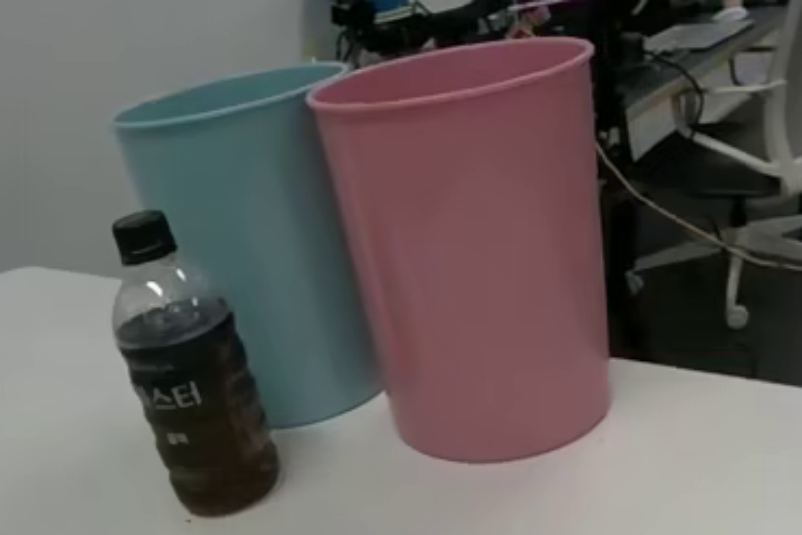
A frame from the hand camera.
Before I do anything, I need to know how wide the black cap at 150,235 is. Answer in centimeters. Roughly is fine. Approx. 3 centimeters
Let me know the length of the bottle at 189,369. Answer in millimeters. Approx. 185 millimeters
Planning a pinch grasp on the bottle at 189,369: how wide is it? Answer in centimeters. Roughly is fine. Approx. 6 centimeters
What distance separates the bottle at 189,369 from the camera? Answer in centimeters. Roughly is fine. Approx. 47 centimeters
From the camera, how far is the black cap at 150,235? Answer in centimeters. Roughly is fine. Approx. 46 centimeters
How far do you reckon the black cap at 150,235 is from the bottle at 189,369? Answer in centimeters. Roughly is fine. Approx. 8 centimeters
